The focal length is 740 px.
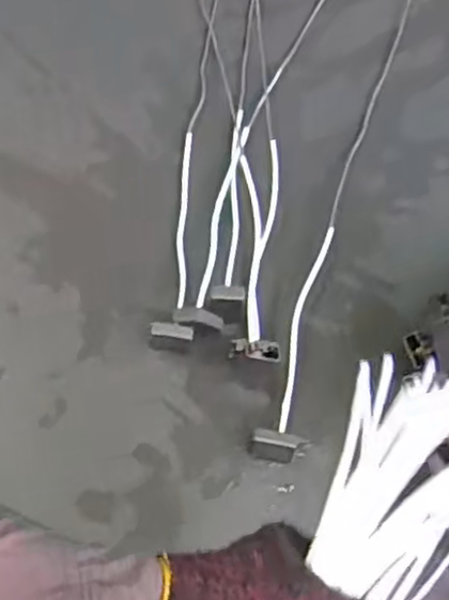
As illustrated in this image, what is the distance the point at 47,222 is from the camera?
2.066 feet

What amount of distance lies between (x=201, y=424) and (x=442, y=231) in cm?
25.8

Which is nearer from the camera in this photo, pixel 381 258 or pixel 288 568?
pixel 288 568

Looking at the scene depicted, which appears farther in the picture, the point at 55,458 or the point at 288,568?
the point at 55,458

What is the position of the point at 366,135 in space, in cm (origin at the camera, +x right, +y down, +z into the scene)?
(12.1, -13.9, 69.0)

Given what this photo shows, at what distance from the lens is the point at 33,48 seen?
0.69 meters

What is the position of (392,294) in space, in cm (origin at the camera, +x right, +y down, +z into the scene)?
(13.5, -0.2, 62.3)

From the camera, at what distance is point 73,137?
0.67 metres

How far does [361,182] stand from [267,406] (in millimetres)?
217

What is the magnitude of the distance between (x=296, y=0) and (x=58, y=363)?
41.8cm

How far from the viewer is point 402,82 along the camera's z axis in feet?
2.36

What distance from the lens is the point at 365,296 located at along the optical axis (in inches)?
24.49

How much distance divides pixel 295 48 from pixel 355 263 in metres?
0.23

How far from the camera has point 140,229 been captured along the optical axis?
628 millimetres

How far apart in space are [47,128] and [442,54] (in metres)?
0.36

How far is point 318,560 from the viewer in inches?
15.97

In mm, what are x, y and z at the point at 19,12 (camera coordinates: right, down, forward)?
(-184, -252, 693)

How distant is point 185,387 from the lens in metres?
0.58

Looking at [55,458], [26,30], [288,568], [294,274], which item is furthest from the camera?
[26,30]

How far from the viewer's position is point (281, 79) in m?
0.71

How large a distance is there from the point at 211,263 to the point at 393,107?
239 millimetres

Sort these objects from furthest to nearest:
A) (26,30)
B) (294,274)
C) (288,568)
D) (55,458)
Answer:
(26,30) > (294,274) > (55,458) > (288,568)
